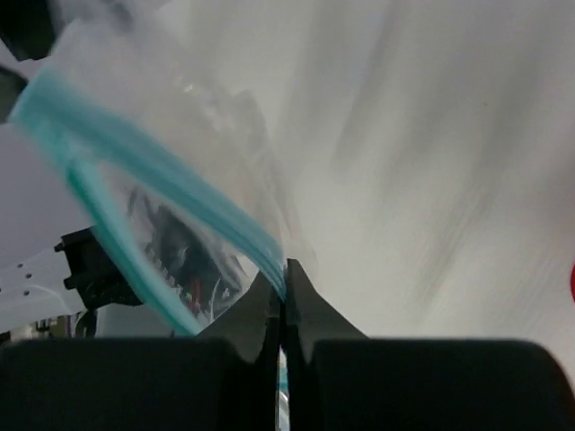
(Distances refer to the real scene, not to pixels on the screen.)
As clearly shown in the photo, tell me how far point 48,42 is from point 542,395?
0.785 ft

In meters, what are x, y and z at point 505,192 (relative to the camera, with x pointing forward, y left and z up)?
(0.245, -0.133, 0.014)

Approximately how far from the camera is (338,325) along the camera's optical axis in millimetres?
85

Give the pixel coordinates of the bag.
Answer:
[174, 85]

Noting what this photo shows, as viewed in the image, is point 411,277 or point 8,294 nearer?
point 411,277

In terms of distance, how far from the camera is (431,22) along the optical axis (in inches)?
10.71

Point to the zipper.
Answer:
[159, 178]

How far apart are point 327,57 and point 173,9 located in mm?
296

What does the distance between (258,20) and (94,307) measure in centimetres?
34.8

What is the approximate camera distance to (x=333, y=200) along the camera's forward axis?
0.349m

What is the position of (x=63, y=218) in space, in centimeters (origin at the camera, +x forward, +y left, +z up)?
(73.9, 41.0, -0.5)

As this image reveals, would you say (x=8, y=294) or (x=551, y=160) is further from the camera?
(x=8, y=294)

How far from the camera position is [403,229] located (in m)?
0.300

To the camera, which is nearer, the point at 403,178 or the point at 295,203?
the point at 403,178

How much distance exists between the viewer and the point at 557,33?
220 mm

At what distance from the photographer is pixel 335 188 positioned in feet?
1.134

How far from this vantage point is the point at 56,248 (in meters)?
0.433

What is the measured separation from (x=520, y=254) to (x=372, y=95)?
0.506 feet

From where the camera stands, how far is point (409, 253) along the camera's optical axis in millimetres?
298
